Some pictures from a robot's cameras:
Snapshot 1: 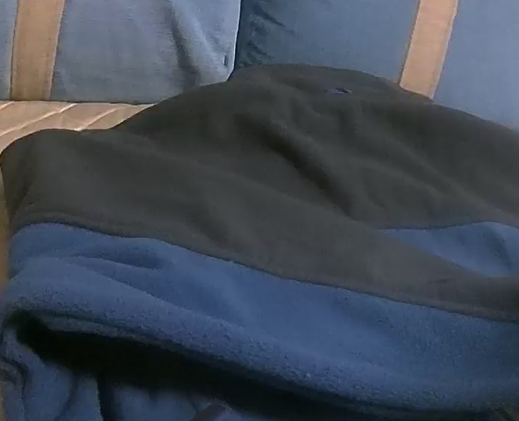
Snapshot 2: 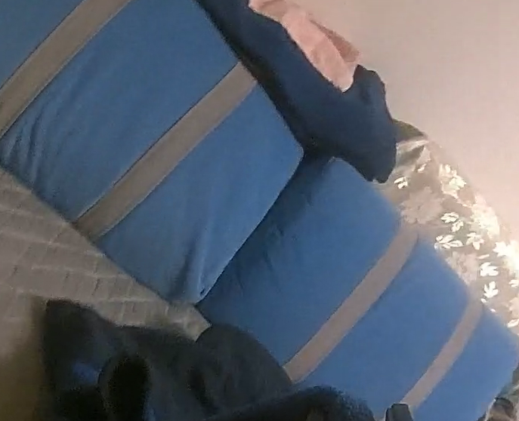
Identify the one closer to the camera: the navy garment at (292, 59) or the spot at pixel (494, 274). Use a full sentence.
The nearer to the camera, of the navy garment at (292, 59) and the spot at pixel (494, 274), is the navy garment at (292, 59).
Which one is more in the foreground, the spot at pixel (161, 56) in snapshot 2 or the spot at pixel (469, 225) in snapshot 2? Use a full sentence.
The nearer to the camera, of the spot at pixel (161, 56) in snapshot 2 and the spot at pixel (469, 225) in snapshot 2, is the spot at pixel (161, 56) in snapshot 2.
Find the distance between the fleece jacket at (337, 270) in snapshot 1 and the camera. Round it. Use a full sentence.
The camera sees the fleece jacket at (337, 270) in snapshot 1 at a depth of 33 cm.
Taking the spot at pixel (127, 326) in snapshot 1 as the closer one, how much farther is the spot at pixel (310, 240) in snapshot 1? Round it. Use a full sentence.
The offset in depth of the spot at pixel (310, 240) in snapshot 1 relative to the spot at pixel (127, 326) in snapshot 1 is 12 cm.
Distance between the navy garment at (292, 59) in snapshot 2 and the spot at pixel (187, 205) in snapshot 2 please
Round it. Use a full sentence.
distance from the navy garment at (292, 59) in snapshot 2 to the spot at pixel (187, 205) in snapshot 2 is roughly 24 cm
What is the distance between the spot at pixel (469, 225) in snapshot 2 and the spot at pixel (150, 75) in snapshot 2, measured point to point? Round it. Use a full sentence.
In the real scene, the spot at pixel (469, 225) in snapshot 2 and the spot at pixel (150, 75) in snapshot 2 are separated by 61 cm, point to point.
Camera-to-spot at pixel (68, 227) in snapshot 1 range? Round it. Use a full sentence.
In camera coordinates, the spot at pixel (68, 227) in snapshot 1 has a depth of 30 cm.
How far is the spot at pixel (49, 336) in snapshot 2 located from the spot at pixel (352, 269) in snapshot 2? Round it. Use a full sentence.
The estimated distance from the spot at pixel (352, 269) in snapshot 2 to the spot at pixel (49, 336) in snapshot 2 is 45 cm.
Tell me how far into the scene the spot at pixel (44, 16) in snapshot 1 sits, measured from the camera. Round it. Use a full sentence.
Along the camera's viewing axis, the spot at pixel (44, 16) in snapshot 1 is 43 cm out.
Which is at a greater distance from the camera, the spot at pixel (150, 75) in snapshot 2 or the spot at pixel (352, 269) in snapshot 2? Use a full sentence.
Between the spot at pixel (150, 75) in snapshot 2 and the spot at pixel (352, 269) in snapshot 2, the object deeper in the scene is the spot at pixel (352, 269) in snapshot 2.
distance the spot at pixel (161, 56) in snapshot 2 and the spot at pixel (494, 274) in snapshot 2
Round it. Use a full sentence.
Going straight from the spot at pixel (161, 56) in snapshot 2 to the spot at pixel (494, 274) in snapshot 2 covers 71 cm.
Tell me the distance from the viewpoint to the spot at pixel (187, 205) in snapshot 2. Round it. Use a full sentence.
The z-distance from the camera to the spot at pixel (187, 205) in snapshot 2 is 72 cm.
